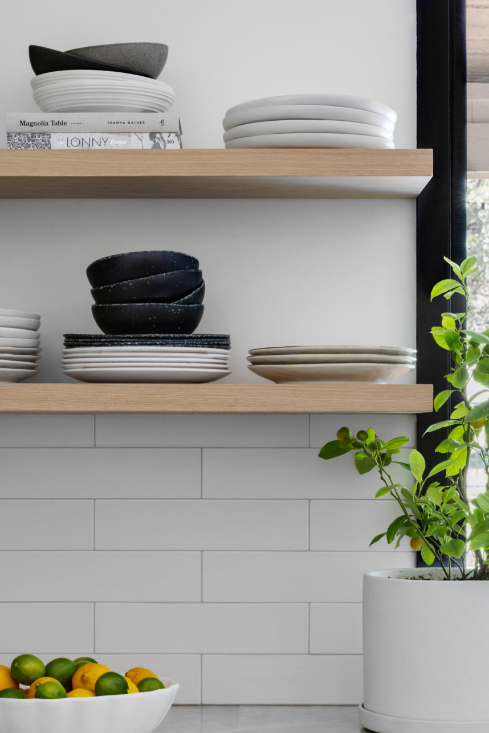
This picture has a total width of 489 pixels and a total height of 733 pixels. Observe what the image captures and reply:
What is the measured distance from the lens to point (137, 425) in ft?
6.45

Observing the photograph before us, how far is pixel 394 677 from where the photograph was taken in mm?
1629

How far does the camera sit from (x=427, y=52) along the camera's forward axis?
2012 mm

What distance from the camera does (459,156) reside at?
2.01m

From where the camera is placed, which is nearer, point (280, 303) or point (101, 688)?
point (101, 688)

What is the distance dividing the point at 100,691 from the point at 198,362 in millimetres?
543

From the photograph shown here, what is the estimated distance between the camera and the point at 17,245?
2005 mm

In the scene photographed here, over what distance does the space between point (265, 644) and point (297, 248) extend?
2.47ft

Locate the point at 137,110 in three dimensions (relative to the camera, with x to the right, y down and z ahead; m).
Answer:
(-0.18, -0.44, 1.80)

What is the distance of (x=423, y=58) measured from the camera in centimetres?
201

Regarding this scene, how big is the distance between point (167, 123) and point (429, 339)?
24.5 inches

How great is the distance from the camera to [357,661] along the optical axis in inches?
75.1

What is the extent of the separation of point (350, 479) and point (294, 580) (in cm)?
22

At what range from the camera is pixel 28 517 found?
6.41 feet

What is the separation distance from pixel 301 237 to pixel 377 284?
17cm

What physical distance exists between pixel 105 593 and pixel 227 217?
0.75m

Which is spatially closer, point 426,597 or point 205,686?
point 426,597

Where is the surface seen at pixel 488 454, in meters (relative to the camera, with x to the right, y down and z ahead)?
(0.41, 0.15, 1.74)

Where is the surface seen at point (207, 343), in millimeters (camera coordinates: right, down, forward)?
(-61, -38, 1725)

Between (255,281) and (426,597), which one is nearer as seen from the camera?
(426,597)

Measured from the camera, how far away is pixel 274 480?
195 centimetres
